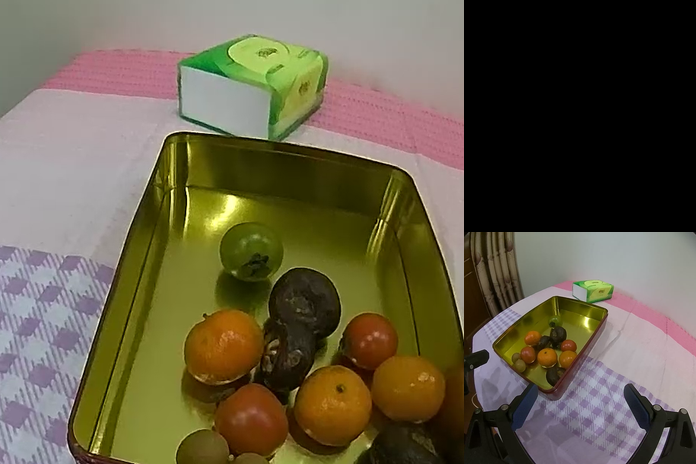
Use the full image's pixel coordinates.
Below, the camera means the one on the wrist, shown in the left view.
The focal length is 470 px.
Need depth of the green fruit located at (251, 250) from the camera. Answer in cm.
27.1 centimetres
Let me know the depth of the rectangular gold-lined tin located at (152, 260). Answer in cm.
29.1 centimetres
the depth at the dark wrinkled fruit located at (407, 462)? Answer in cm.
18.5 centimetres
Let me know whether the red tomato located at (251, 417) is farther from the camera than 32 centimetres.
no
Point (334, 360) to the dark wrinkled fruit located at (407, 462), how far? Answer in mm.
78 millimetres
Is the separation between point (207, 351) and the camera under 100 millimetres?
no
